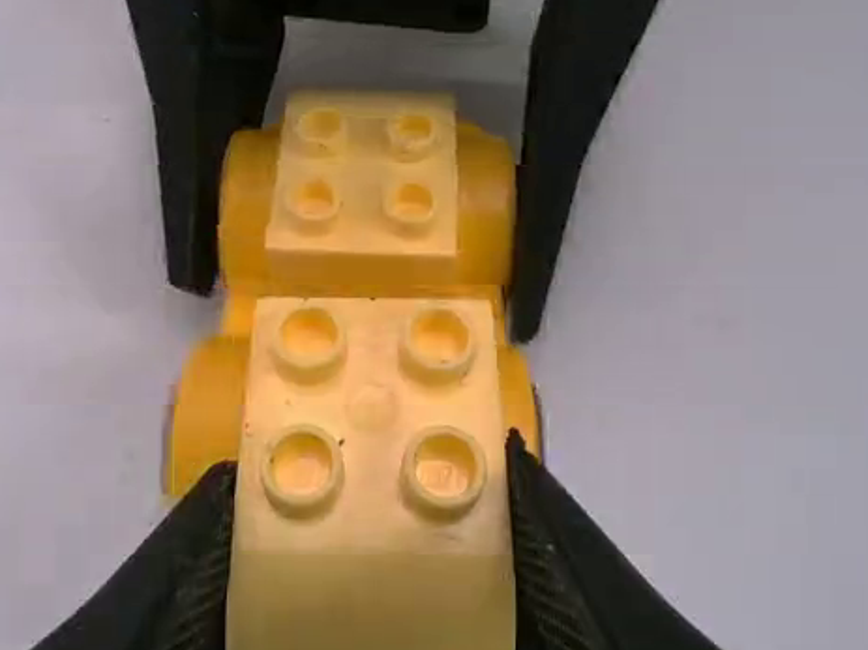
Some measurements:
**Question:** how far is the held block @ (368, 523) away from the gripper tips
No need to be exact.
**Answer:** 1 cm.

